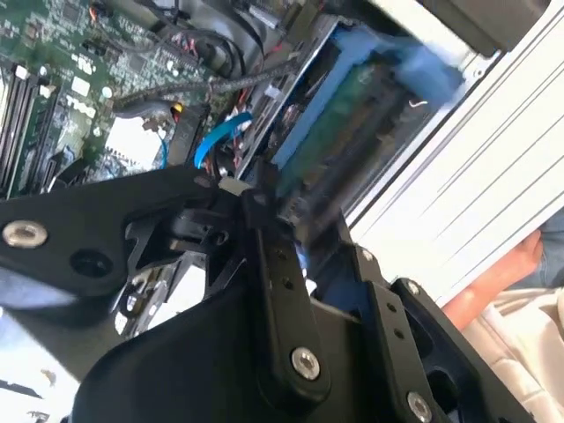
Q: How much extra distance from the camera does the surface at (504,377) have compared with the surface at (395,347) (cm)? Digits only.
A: 47.9
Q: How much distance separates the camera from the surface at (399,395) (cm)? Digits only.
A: 6.7
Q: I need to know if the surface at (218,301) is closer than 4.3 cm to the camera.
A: No
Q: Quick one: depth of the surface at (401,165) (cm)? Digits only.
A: 19.5
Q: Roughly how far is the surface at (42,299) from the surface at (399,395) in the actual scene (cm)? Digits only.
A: 6.8
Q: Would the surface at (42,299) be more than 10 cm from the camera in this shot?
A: No
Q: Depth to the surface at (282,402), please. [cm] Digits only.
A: 6.0
